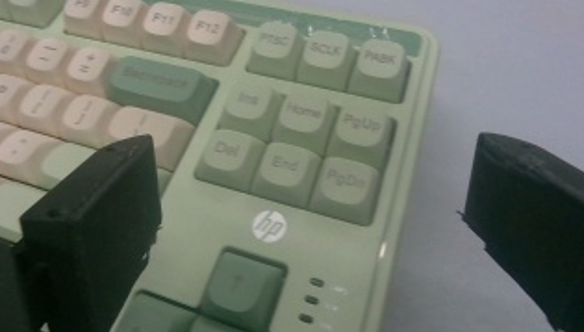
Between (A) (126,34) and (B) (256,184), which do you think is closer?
(B) (256,184)

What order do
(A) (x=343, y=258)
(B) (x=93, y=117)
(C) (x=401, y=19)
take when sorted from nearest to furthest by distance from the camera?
(A) (x=343, y=258)
(B) (x=93, y=117)
(C) (x=401, y=19)

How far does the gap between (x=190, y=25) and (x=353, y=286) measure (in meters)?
0.109

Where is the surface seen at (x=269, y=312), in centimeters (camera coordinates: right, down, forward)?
(-0.6, 3.9, 10.6)

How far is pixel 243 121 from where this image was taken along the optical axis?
129 millimetres

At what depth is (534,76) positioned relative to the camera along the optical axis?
179mm

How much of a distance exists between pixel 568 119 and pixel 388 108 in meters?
0.087

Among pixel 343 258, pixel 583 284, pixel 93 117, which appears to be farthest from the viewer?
pixel 93 117

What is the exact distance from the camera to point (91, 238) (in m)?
0.068

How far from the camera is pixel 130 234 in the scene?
0.264 ft

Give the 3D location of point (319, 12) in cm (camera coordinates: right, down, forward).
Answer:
(1.1, -6.1, 16.0)

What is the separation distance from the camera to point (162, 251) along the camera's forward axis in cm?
11.7

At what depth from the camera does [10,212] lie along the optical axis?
11.9 cm

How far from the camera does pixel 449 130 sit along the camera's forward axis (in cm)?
16.6

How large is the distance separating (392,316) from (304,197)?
0.049 metres

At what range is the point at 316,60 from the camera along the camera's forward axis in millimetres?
136

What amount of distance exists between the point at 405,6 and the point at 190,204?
0.156 m

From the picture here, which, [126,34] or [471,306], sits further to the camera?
[126,34]

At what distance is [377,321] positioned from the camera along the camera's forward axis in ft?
0.347

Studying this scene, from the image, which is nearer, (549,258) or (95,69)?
(549,258)

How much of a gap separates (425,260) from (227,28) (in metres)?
0.108

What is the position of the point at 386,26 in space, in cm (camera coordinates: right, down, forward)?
(3.6, -5.3, 15.4)
